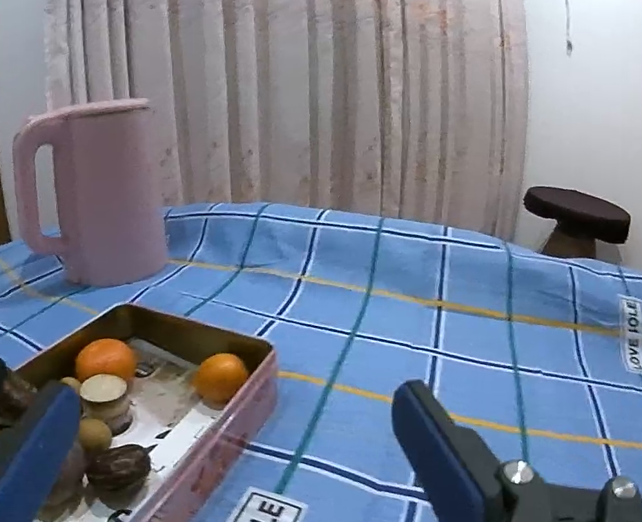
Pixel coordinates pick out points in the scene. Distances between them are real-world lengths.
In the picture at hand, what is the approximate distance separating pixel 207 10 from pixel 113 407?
3.612ft

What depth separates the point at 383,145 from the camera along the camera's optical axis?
5.212 ft

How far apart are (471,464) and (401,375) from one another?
255 millimetres

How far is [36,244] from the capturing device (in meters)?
0.397

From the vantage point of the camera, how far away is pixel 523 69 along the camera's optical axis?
2.148 metres

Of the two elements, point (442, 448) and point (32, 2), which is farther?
point (32, 2)

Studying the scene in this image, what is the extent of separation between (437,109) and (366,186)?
1.902ft

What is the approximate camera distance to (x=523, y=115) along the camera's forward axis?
2.245 m

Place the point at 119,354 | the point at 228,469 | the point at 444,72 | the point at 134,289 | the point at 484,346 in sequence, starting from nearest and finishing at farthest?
the point at 228,469
the point at 119,354
the point at 484,346
the point at 134,289
the point at 444,72

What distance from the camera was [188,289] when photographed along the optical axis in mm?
453

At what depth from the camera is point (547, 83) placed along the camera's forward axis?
85.46 inches

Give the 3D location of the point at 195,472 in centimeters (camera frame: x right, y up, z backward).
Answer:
(-6.1, -10.9, -19.1)

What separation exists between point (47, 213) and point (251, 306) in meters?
0.801

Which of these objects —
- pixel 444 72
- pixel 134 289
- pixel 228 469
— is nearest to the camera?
pixel 228 469

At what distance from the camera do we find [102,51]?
0.840 metres

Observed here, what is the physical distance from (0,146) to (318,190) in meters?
1.035

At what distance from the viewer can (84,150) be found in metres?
0.398

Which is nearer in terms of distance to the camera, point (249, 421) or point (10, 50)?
point (249, 421)

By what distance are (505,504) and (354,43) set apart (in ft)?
4.970

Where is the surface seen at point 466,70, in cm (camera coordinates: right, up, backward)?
(76.9, 93.8, -188.7)

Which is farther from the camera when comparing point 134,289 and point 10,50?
point 10,50

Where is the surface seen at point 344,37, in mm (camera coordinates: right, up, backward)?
(114, 780, -1346)

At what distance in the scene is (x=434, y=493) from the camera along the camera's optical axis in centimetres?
8.7
